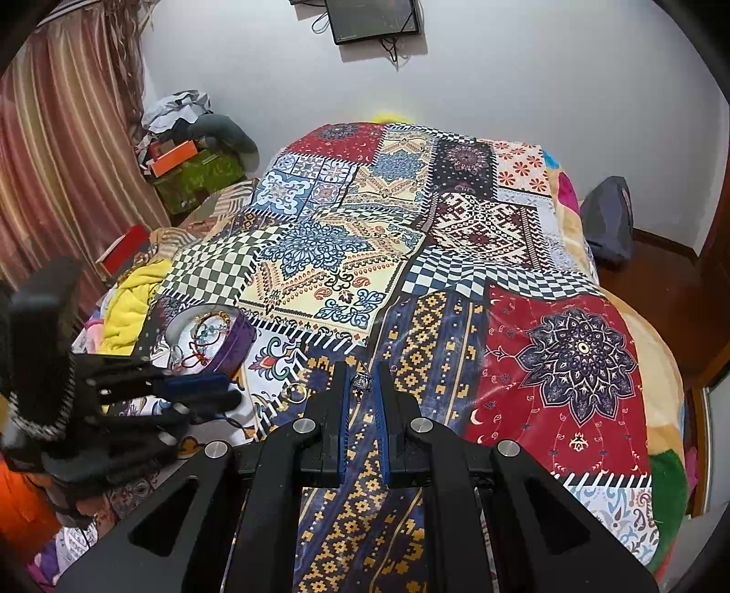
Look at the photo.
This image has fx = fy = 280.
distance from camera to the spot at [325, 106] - 122.9 centimeters
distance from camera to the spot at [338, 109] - 122.8 centimeters
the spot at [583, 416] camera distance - 13.2 centimeters
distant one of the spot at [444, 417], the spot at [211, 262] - The spot at [211, 262]
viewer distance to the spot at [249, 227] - 55.1 centimeters
